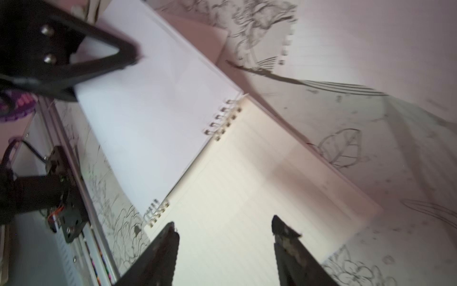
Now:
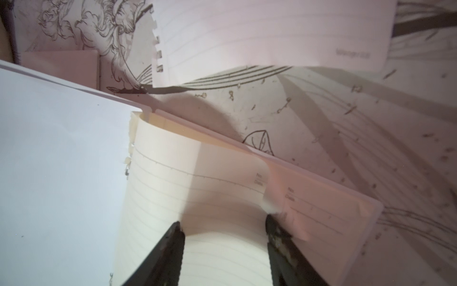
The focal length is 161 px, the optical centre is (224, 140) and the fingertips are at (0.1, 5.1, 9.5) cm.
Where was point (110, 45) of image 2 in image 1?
[242, 31]
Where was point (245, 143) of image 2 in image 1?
[338, 134]
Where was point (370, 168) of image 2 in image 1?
[434, 177]
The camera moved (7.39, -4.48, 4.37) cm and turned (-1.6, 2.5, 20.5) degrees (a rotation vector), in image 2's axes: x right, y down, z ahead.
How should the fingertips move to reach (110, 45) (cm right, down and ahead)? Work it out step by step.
Match in image 1: (242, 31)
Lens distortion: small
Without the rotation = (242, 31) rotated by (1.6, -2.5, -20.5) degrees = (194, 26)
Disparity in x = 194 - 110 = 84 px
Pixels from centre = 194 - 224 = -30 px
Depth = (focal length * move right - pixels from centre * move ahead) / disparity = (161 * 7.39 - (-30) * 4.37) / 84 = (1189.79 - (-131.1)) / 84 = 1320.89 / 84 = 15.7 cm
Right of the camera: about -11.1 cm
Down from the camera: about -8.6 cm
Offset = (right, down, depth) - fingertips = (-11.1, -8.6, 15.7) - (0.1, 5.1, 9.5) = (-11.2, -13.7, 6.2) cm
Would closing now pinch that exact spot? no
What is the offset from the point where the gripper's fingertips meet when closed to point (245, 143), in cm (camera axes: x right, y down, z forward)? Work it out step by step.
Match in image 1: (338, 134)
Lens distortion: small
Without the rotation = (338, 134) rotated by (1.6, -2.5, -20.5) degrees = (319, 92)
Disparity in x = 319 - 245 = 74 px
Pixels from centre = 319 - 224 = 95 px
Depth = (focal length * move right - pixels from centre * move ahead) / disparity = (161 * 7.39 - 95 * 4.37) / 74 = (1189.79 - 415.15) / 74 = 774.64 / 74 = 10.5 cm
Right of the camera = (x - centre x) * depth / focal length = (245 - 224) * 10.5 / 161 = 1.4 cm
Down from the camera = (y - centre y) * depth / focal length = (143 - 140) * 10.5 / 161 = 0.2 cm
Offset = (right, down, depth) - fingertips = (1.4, 0.2, 10.5) - (0.1, 5.1, 9.5) = (1.3, -4.9, 1.0) cm
Would closing now pinch that exact spot? no
